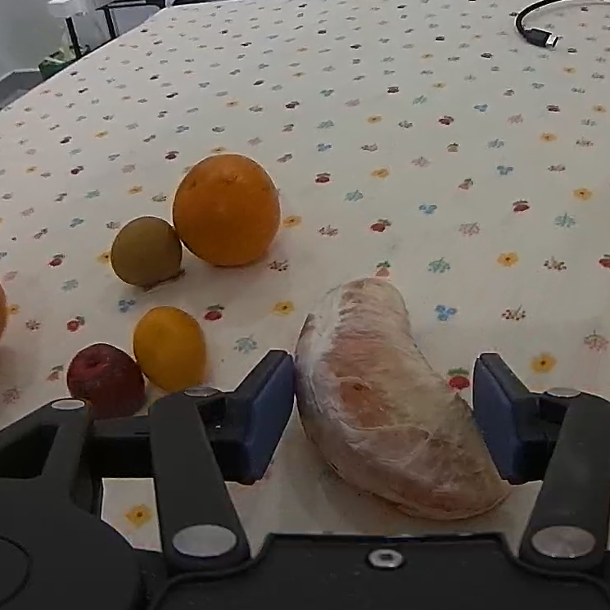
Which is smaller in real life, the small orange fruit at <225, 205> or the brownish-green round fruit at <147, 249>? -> The brownish-green round fruit.
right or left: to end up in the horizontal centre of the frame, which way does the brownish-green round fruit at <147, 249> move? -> Right.
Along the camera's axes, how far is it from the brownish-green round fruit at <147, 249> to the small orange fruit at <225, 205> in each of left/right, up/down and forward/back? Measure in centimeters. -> Right 3.1 cm, then up 1.6 cm, then back 0.3 cm.
